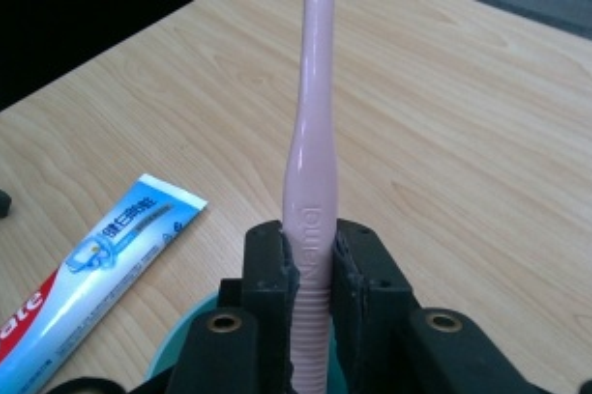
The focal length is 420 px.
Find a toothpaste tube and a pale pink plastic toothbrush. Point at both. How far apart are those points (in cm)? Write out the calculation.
Toothpaste tube: at (4, 373), depth ~ 21.8 cm
Pale pink plastic toothbrush: at (308, 197), depth ~ 9.5 cm
Gap in the image plane ~ 16.9 cm
Depth gap = 21.8 - 9.5 = 12.3 cm
Total distance = sqrt(gap in the image plane**2 + depth gap**2) = sqrt(16.9**2 + 12.3**2) = 20.9 cm
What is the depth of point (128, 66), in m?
0.403
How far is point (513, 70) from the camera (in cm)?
32.2
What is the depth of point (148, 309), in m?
0.258
